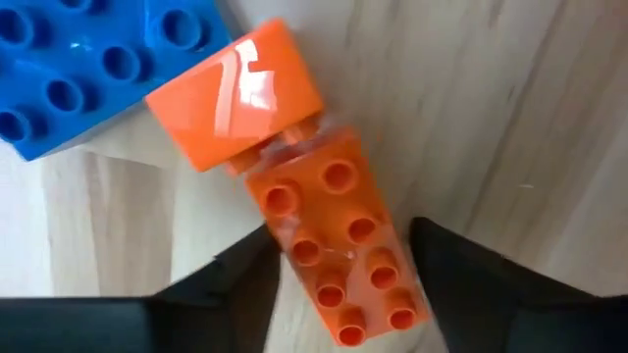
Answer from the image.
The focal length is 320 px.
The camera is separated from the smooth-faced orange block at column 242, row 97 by two inches.
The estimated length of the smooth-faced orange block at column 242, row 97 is one inch.
